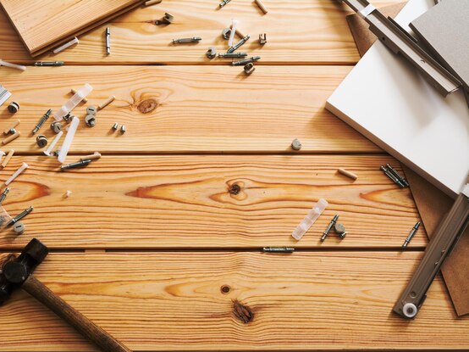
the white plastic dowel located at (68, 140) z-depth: 117.2 centimeters
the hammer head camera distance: 105.2 centimeters
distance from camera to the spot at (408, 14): 125.3 centimeters
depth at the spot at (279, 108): 120.8 centimeters
